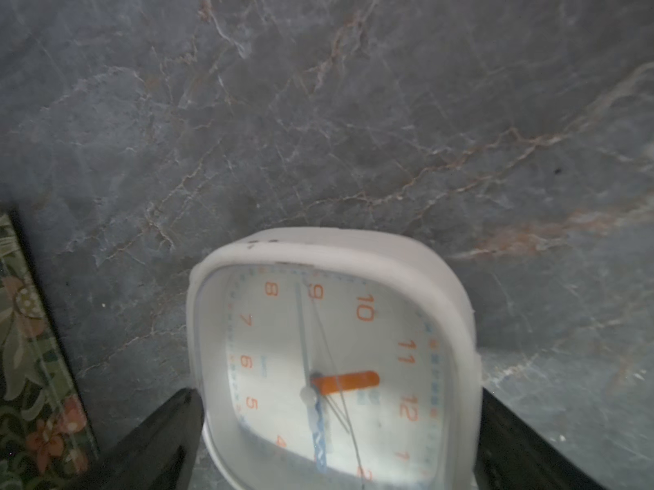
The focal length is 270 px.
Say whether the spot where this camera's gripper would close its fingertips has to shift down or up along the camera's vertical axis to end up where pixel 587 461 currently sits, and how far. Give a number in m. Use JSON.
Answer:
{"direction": "down", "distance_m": 0.031}

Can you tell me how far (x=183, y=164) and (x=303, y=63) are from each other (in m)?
0.066

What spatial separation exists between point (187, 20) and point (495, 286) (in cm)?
15.6

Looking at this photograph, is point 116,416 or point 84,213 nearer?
point 84,213

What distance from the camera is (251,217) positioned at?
0.397 feet

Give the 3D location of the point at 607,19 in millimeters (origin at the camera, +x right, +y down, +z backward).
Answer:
(86, -65, -82)

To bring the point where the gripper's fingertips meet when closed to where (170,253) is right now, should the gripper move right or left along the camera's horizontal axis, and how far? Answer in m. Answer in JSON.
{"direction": "left", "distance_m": 0.078}

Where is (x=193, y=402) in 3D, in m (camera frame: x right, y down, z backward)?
(-0.044, 0.048, -0.091)

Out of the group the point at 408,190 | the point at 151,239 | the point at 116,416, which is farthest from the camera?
the point at 116,416

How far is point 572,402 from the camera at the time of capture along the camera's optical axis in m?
0.106

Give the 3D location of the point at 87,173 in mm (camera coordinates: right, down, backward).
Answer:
(-118, -33, -136)

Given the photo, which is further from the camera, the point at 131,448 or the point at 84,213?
the point at 84,213

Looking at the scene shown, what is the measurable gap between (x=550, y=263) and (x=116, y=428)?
242 millimetres

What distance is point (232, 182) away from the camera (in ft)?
0.394

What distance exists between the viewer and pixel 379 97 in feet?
0.330

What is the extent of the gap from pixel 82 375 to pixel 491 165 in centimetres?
23.8

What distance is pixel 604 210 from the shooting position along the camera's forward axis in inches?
3.62

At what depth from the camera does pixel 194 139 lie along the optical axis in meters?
0.120

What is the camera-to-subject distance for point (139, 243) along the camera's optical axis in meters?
0.137

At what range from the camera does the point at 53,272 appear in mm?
155

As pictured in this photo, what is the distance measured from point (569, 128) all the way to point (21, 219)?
10.10 inches

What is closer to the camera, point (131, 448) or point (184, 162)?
point (131, 448)

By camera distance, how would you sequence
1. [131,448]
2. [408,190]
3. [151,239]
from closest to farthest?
[131,448] < [408,190] < [151,239]

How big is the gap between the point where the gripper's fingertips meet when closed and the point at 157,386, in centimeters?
11.5

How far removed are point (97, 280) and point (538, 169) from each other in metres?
0.208

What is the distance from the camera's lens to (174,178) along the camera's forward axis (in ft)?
0.412

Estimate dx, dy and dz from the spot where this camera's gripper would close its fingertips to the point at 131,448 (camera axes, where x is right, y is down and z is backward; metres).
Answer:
(-0.050, -0.003, 0.027)
